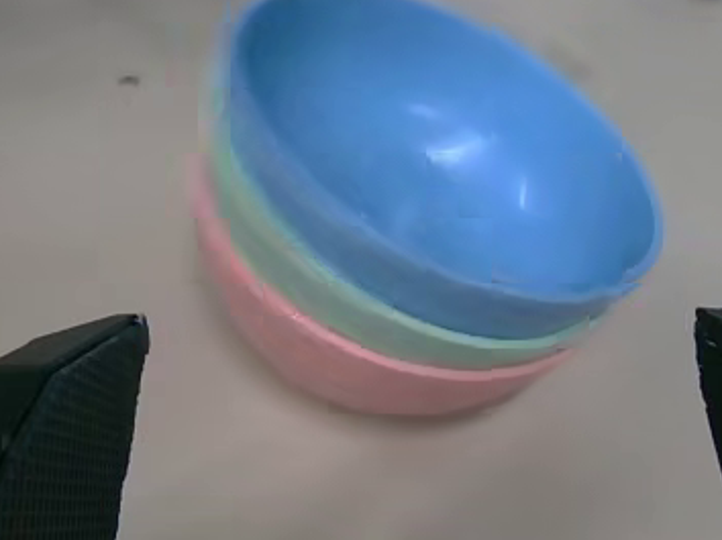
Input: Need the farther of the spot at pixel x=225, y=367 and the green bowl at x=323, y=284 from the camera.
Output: The spot at pixel x=225, y=367.
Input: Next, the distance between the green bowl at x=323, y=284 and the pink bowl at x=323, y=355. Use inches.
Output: Approximately 1.0 inches.
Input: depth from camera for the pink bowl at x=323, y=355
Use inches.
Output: Approximately 8.9 inches.
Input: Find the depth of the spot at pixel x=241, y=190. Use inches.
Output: Approximately 8.6 inches.
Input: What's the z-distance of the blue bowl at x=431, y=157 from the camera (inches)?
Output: Approximately 12.0 inches.
